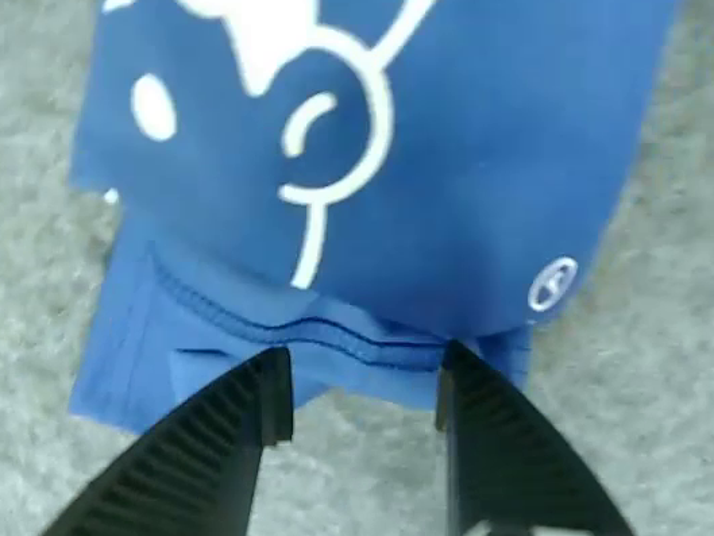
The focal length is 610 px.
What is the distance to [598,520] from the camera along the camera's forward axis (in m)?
0.082

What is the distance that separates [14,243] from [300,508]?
0.128 m

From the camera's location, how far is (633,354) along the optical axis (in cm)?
19.5

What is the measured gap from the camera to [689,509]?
0.694ft

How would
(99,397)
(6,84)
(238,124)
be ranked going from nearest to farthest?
(238,124)
(6,84)
(99,397)

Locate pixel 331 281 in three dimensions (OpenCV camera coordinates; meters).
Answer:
(-0.006, 0.003, 0.137)

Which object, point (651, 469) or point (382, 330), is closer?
point (382, 330)

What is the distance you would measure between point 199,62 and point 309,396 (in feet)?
0.389

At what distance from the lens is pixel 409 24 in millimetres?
105

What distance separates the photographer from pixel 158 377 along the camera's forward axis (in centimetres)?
19.5

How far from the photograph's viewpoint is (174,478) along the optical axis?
92 millimetres

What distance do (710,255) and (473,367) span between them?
0.340ft

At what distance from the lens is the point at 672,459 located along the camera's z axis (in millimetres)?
206

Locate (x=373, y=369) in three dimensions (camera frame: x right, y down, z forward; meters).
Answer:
(0.005, 0.031, 0.190)

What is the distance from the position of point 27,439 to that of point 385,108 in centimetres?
17.3

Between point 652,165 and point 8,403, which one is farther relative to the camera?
point 8,403

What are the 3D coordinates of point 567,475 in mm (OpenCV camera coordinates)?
(31, 30, 91)

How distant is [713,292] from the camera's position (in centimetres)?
18.9

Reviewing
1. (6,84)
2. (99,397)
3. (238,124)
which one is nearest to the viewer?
(238,124)

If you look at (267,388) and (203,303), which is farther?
(203,303)

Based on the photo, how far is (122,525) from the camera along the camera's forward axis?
0.266ft

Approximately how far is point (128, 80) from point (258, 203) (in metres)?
0.034

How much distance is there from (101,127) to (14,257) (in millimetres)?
89
